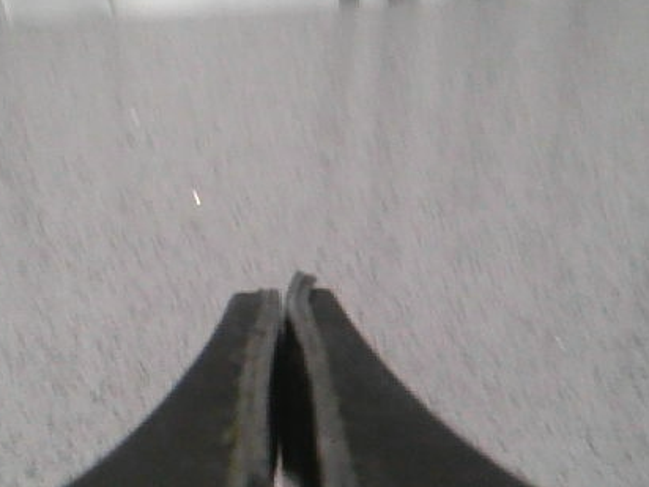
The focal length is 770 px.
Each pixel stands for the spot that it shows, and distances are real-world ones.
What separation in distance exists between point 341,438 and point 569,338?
29.0 centimetres

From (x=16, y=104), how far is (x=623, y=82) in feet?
1.380

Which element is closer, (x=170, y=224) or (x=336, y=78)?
(x=170, y=224)

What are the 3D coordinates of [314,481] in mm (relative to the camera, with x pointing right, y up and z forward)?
(-1, -24, 81)

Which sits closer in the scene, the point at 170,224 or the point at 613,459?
the point at 613,459

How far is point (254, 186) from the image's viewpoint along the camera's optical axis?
439 millimetres

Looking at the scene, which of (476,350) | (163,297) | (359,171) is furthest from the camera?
(359,171)

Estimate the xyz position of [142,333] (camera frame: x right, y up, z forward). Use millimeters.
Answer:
(-81, -40, 346)

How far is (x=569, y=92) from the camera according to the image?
53.3cm

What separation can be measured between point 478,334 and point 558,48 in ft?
1.072

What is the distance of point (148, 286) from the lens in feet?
1.214

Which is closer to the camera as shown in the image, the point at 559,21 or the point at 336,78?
the point at 336,78

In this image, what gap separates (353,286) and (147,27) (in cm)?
35.5

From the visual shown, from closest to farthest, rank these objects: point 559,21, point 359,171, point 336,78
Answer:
point 359,171 → point 336,78 → point 559,21

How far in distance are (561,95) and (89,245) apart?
33.0 cm

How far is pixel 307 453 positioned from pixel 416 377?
9.69 inches

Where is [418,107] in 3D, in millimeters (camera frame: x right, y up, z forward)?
(63, 91, 515)

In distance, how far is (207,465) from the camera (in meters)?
0.072

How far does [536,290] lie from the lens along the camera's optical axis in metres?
0.372

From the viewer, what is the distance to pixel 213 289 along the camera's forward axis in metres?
0.369

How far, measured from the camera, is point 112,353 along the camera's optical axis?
0.336 metres

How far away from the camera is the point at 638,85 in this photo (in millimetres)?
542

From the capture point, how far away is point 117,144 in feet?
1.556
